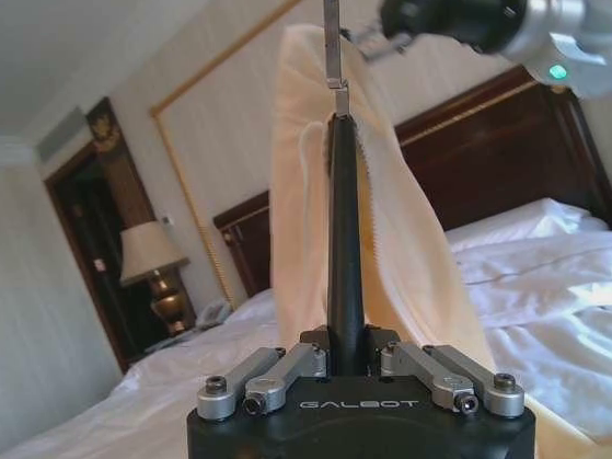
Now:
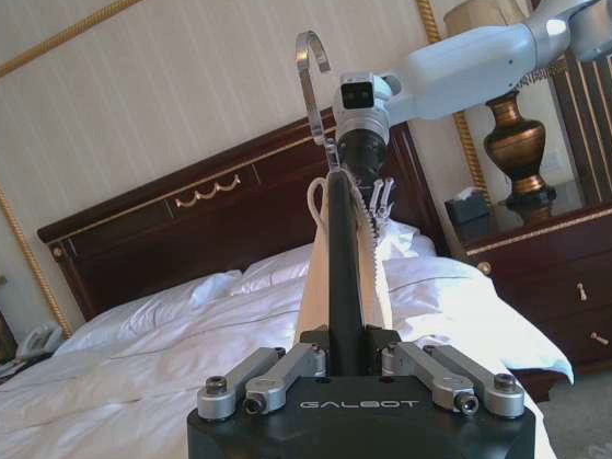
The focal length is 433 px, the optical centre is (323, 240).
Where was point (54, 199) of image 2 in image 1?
[225, 191]
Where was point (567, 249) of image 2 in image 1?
out of view
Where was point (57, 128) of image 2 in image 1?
[228, 128]
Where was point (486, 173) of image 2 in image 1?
out of view
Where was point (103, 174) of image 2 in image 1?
[264, 167]
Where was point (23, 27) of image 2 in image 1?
[205, 44]
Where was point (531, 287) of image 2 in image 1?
out of view
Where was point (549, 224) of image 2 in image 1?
out of view
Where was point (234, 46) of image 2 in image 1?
hidden
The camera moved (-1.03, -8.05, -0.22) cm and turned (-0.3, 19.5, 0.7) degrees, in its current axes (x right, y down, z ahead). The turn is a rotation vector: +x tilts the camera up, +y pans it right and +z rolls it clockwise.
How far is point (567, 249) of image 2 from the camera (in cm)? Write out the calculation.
Same point in image 1: out of view, so can't triangulate
Depth by eye ~ 134.9 cm
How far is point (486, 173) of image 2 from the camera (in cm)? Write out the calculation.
Same point in image 1: out of view, so can't triangulate
Depth by eye ~ 180.4 cm
